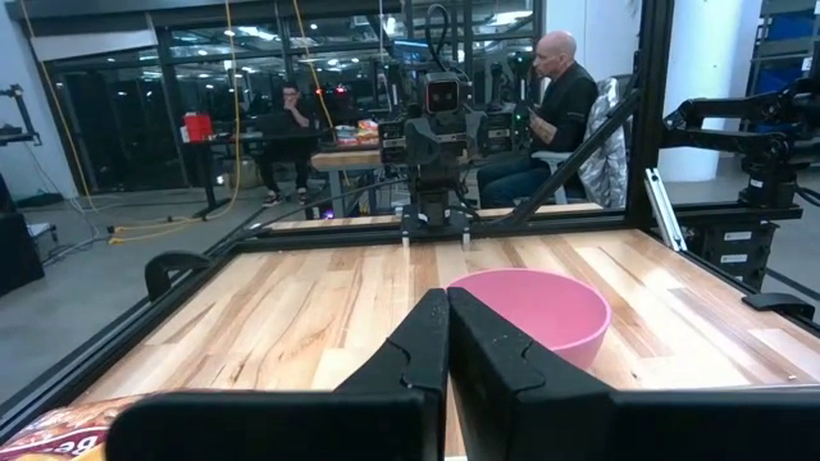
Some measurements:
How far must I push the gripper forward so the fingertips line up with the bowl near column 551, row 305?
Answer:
26.6 cm from the fingertips.
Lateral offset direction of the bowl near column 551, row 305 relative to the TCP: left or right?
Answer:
Looks like right.
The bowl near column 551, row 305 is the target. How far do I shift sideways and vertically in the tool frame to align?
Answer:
Go 12.6 cm right and 15.0 cm down.
